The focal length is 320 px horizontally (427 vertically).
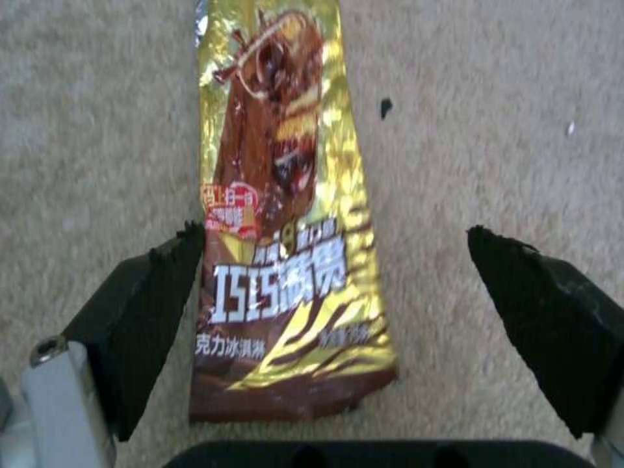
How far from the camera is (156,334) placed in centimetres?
8.4

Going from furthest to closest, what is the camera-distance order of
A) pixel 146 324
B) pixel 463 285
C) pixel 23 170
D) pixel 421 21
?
pixel 421 21, pixel 463 285, pixel 23 170, pixel 146 324

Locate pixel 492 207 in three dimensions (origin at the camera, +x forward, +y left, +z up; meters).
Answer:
(0.164, -0.093, 0.011)

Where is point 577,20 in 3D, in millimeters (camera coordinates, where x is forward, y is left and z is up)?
(229, -193, 118)

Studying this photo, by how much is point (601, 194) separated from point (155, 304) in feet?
0.781

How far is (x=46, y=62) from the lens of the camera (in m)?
0.127

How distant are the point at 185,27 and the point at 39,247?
93 millimetres

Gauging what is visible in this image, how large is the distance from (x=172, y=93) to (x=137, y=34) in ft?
0.090

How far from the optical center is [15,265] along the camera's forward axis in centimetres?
10.7

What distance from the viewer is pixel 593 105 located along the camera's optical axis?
0.207m

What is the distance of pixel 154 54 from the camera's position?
5.50 inches

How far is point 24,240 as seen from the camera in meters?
0.109

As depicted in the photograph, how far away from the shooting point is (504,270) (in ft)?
0.336

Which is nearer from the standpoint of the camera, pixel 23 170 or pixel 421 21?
pixel 23 170

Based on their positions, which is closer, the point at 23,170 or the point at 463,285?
the point at 23,170

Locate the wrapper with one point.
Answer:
[286, 214]

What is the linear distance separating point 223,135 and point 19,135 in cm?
7.4

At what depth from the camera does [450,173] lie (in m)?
0.162
